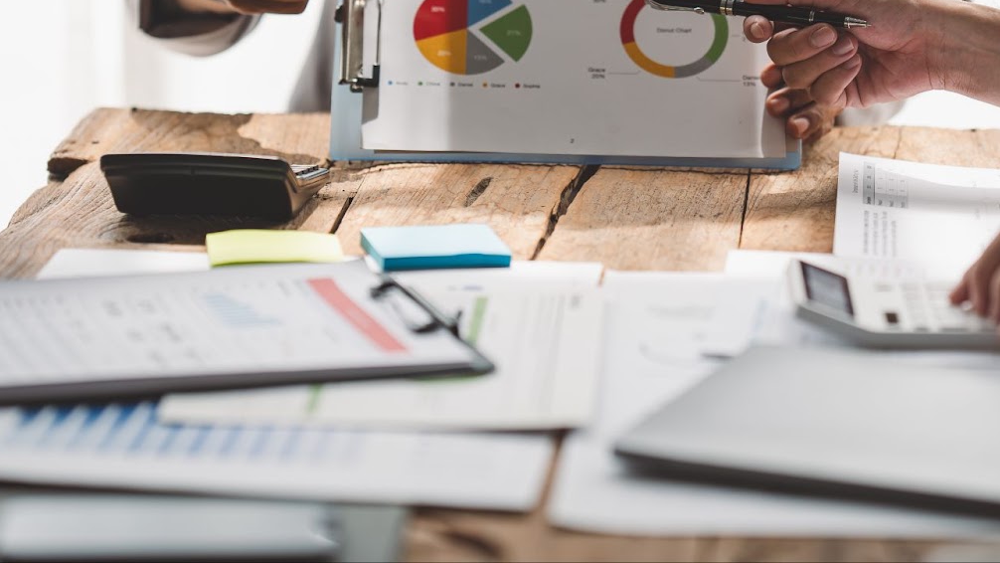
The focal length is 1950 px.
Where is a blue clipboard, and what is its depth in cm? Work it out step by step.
Position in the image: (354, 101)
Edge pixels: (334, 86), (799, 143)
Span in the image = sqrt((799 - 334)**2 + (143 - 86)**2) = 468 px
Actual span ~ 33.8 cm
Depth = focal length * actual span / span in the image = 1950 * 33.8 / 468 = 140.8 cm
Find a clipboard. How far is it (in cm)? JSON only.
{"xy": [151, 321], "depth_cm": 99.4}
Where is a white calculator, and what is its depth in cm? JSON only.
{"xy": [909, 313], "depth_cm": 102.8}
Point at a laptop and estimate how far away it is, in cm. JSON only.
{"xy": [978, 443], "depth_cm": 87.7}
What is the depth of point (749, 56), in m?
1.41
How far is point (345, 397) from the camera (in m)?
0.93
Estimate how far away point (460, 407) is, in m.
0.92
